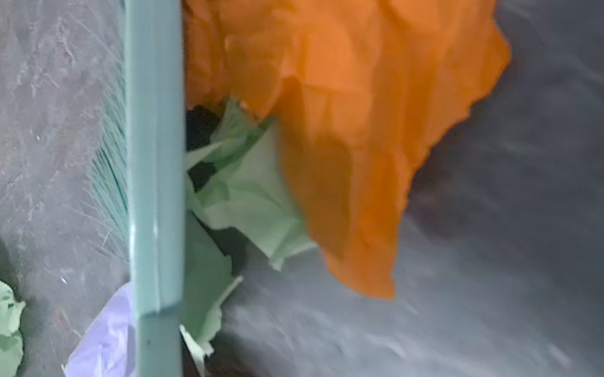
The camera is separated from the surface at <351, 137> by 10.9cm.
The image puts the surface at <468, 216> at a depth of 11.3cm.
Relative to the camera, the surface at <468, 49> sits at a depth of 10.3cm.
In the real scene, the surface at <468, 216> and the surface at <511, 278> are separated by 1.3cm, point to point.
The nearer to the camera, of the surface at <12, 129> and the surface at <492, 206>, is the surface at <492, 206>.
